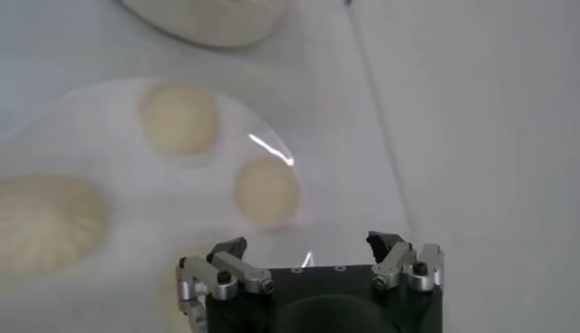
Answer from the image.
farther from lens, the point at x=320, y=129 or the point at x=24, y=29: the point at x=320, y=129
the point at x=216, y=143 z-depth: 365 mm
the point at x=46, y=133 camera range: 257 mm
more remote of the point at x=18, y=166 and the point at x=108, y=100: the point at x=108, y=100
